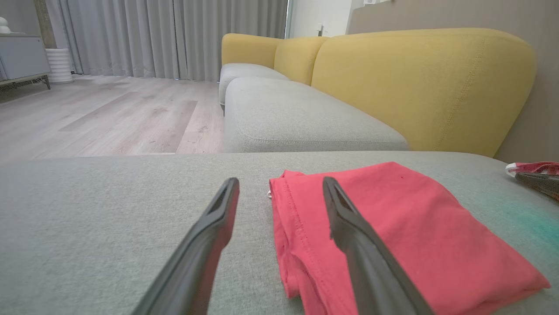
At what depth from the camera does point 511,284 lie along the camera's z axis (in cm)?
14.3

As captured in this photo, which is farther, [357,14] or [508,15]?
[357,14]

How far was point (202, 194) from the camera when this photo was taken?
0.236 m

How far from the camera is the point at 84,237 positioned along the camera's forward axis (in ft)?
0.560

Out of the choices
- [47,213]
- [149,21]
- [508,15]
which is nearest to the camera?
[47,213]

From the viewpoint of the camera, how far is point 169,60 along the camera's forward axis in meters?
2.983

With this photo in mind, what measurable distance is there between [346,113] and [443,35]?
0.366 meters

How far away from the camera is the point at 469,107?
22.86 inches

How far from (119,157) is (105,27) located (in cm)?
355.0

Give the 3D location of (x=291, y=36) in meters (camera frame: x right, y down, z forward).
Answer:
(0.164, -1.768, 2.866)

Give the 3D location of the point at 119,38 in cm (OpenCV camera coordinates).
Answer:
(-213.3, -170.1, 272.7)

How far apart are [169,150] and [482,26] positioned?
1451mm

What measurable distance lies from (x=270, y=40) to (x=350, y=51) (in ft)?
5.541

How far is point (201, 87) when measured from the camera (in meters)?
2.699

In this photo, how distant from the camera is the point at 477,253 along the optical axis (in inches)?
6.41

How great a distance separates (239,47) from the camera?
2.412 metres

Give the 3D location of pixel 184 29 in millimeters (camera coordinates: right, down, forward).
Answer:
(-1298, -1876, 2854)

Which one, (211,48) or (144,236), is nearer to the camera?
(144,236)

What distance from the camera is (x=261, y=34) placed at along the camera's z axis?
10.139 ft

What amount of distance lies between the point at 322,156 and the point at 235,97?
0.656 metres

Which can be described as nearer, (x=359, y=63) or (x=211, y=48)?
(x=359, y=63)

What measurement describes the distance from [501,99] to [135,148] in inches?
58.70

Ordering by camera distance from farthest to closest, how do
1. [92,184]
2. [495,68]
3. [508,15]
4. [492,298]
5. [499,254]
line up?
[508,15]
[495,68]
[92,184]
[499,254]
[492,298]
